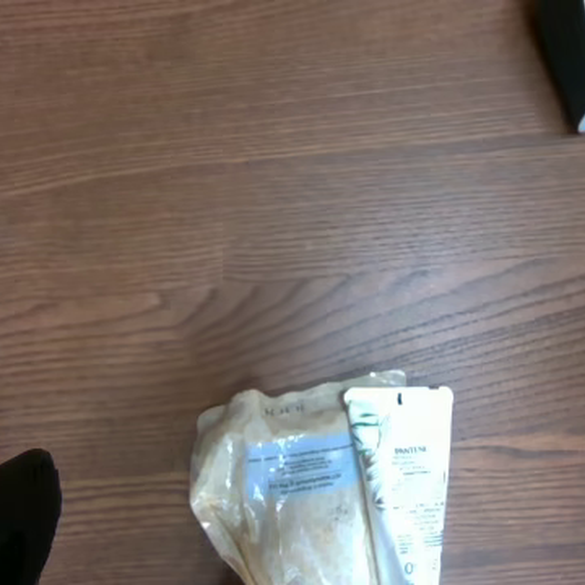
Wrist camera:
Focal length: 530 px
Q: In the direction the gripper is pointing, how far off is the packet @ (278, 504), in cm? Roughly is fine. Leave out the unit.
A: 16
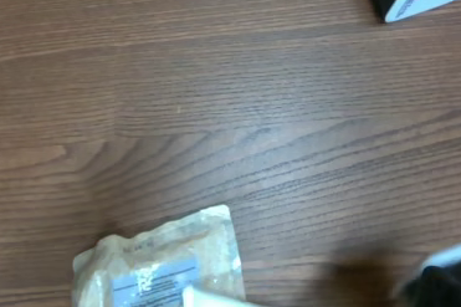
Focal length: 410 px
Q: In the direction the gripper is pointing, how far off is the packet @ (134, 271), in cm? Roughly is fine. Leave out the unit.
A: 18
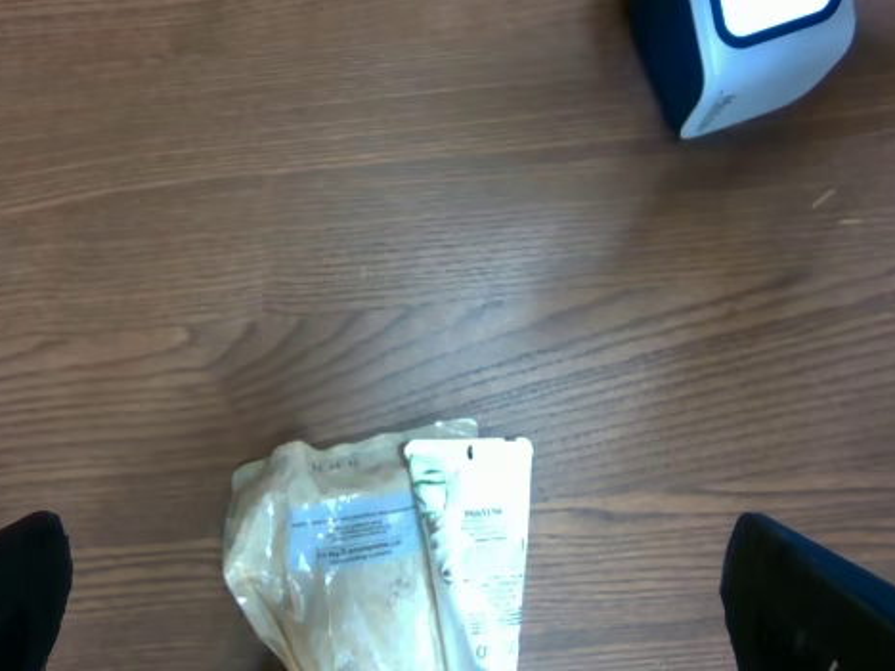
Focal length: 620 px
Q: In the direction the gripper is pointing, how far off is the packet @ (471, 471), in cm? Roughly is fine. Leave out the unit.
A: 20
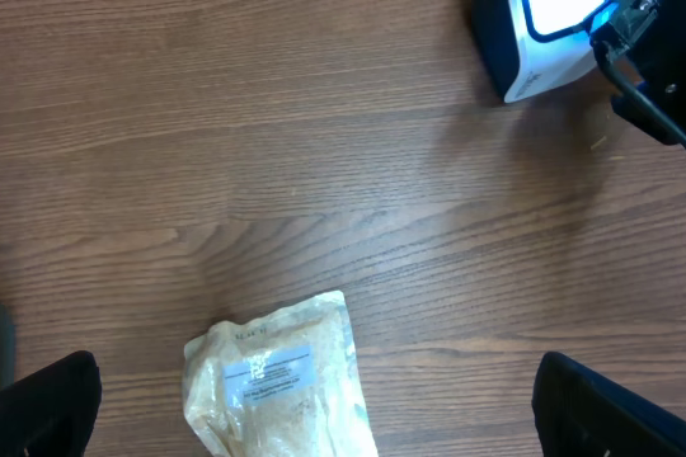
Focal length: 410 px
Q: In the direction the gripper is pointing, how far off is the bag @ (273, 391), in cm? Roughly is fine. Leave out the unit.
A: 17
